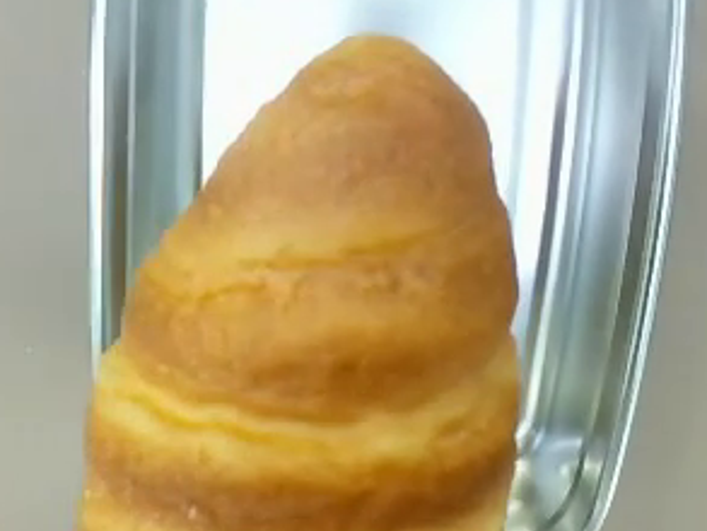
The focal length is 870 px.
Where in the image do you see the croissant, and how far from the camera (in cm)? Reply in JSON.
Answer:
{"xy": [307, 440], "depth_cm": 9.4}

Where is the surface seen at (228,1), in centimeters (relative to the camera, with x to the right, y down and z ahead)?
(-3.2, -7.1, 22.4)

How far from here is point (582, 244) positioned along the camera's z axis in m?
0.233

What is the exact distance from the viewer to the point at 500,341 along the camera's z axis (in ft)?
0.338

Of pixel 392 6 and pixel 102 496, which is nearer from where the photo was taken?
pixel 102 496

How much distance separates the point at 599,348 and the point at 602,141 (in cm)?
5.3

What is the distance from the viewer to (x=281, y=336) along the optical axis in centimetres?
9.3

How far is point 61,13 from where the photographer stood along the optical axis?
22.6 cm

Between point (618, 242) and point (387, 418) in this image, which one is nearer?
point (387, 418)

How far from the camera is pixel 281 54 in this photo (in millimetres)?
229

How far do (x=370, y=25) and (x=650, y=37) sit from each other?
0.249 ft

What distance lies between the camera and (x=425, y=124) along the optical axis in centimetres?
9.8

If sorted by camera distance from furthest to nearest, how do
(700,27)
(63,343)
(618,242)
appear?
(63,343), (700,27), (618,242)

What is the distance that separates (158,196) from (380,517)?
5.58 inches

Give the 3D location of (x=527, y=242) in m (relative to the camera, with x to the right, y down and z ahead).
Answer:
(0.049, -0.007, 0.243)

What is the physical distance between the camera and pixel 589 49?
22.2cm

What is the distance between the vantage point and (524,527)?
0.746ft

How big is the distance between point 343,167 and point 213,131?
0.146 m
